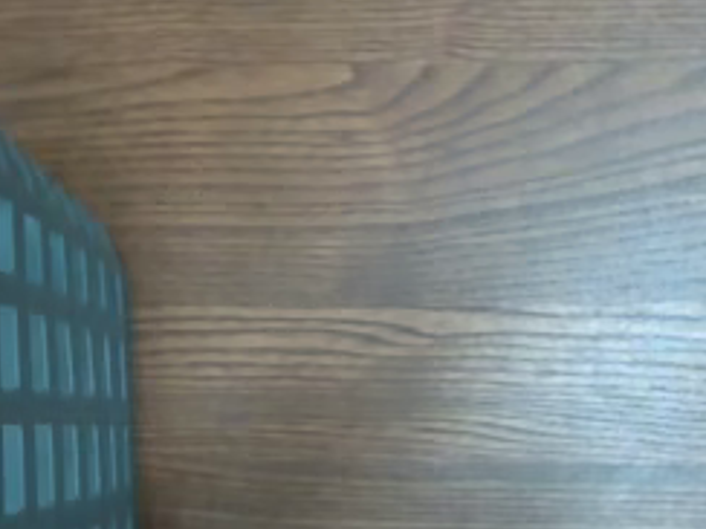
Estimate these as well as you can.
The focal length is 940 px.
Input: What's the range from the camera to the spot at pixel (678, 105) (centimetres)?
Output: 44.3 centimetres
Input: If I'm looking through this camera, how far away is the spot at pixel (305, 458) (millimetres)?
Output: 443 millimetres
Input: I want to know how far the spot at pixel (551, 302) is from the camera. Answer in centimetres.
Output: 43.7 centimetres
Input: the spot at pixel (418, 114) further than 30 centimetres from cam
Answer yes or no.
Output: Yes
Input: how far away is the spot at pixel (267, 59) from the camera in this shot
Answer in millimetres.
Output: 479 millimetres
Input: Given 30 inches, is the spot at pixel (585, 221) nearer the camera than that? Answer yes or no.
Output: Yes
